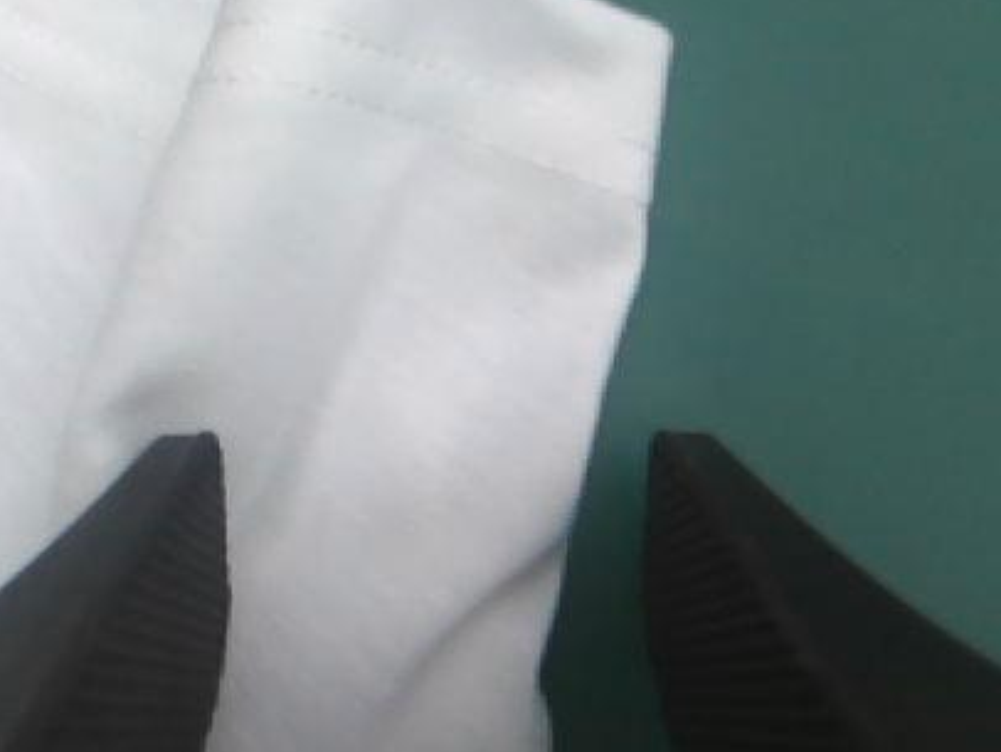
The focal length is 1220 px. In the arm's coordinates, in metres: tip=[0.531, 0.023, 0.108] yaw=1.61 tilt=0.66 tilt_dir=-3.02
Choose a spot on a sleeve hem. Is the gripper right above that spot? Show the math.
Sleeve hem: at (440, 75)
Going straight down, the gripper lands at: (428, 525)
Gap right in the picture ≈ 0.000 m
Gap up in the picture ≈ 0.053 m
Picture right, in the arm's axes = (cos(yaw), sin(yaw)) = (cos(1.61), sin(1.61)) = (-0.039, 0.999)
Picture up, in the arm's axes = (-sin(yaw), cos(yaw)) = (-0.999, -0.039)
Move = gap right * picture right + gap up * picture up = 0.000 * (-0.039, 0.999) + 0.053 * (-0.999, -0.039) = (-0.053, -0.002) m
Goal = tip + move = (0.531, 0.023) + (-0.053, -0.002) = (0.478, 0.021) m
Distance to move = sqrt((-0.053)^2 + (-0.002)^2) = 0.053 m
Lined up (within 0.02 m)? 0.053 >= 0.02, so no
